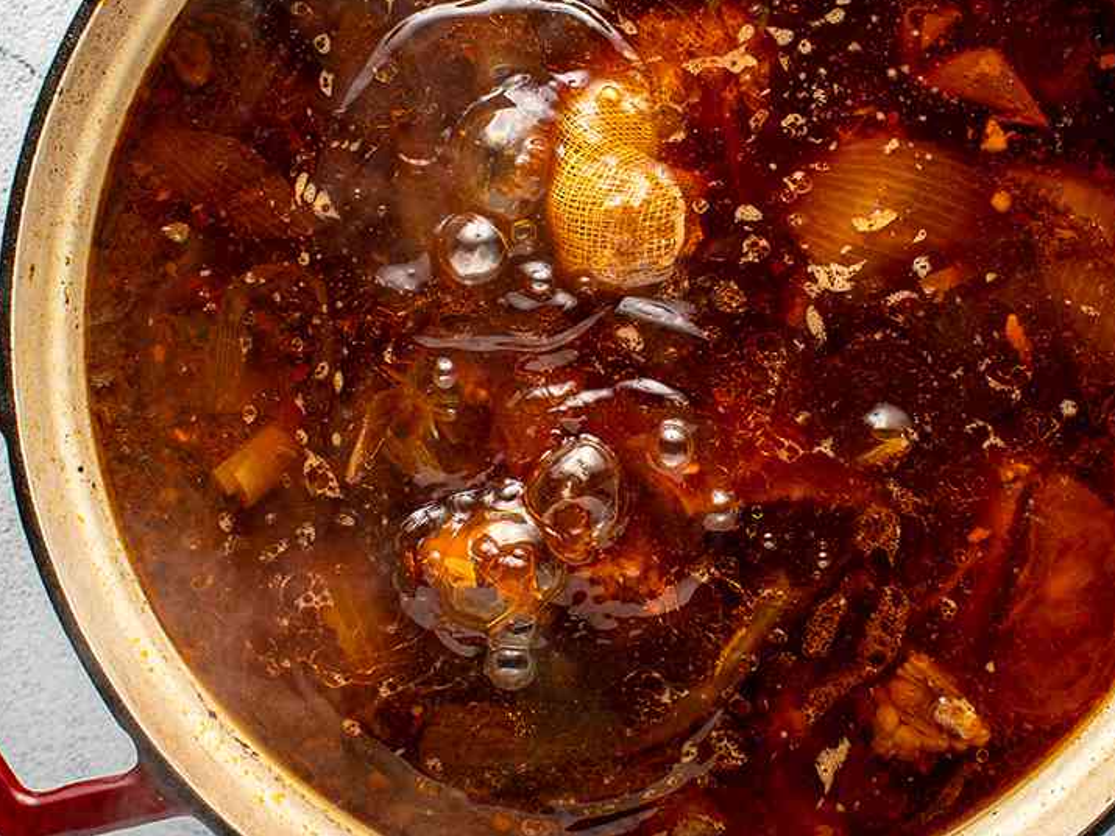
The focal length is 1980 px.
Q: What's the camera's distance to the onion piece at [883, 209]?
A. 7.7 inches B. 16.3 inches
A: B
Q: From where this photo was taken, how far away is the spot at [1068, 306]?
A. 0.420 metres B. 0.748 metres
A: A
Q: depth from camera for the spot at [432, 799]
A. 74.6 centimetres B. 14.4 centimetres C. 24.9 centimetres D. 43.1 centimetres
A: D
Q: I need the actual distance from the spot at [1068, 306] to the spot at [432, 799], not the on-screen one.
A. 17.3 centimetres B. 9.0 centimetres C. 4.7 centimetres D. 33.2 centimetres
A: A
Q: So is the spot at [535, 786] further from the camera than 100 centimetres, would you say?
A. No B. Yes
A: A
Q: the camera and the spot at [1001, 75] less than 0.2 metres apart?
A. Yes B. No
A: B
